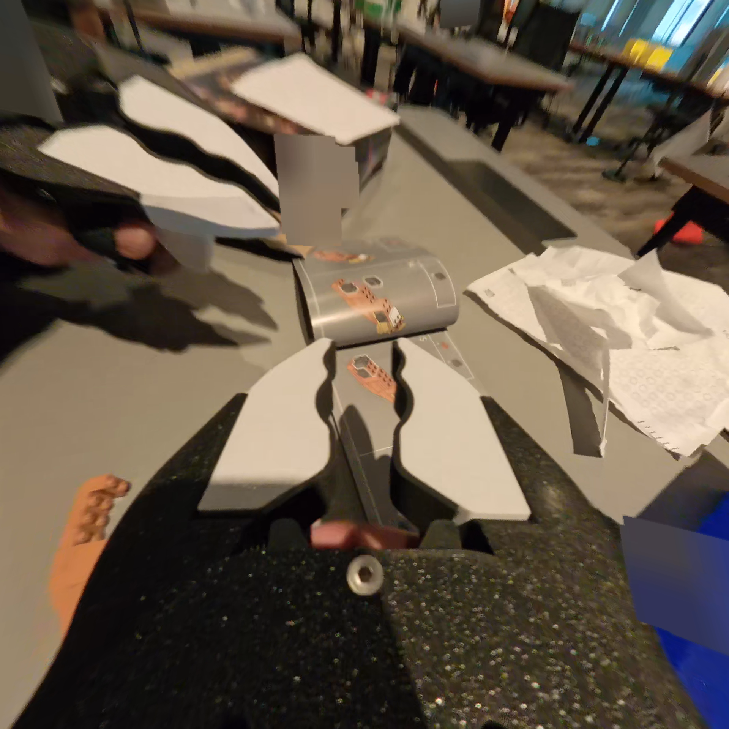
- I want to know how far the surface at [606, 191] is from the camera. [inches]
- About 113.5 inches.
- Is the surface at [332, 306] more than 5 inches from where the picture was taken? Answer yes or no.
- Yes.
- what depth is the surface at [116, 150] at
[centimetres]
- 13.1 centimetres or so.
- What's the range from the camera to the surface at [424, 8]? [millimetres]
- About 2576 millimetres.
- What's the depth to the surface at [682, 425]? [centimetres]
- Around 24.4 centimetres.
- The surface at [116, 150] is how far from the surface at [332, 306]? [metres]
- approx 0.138 metres
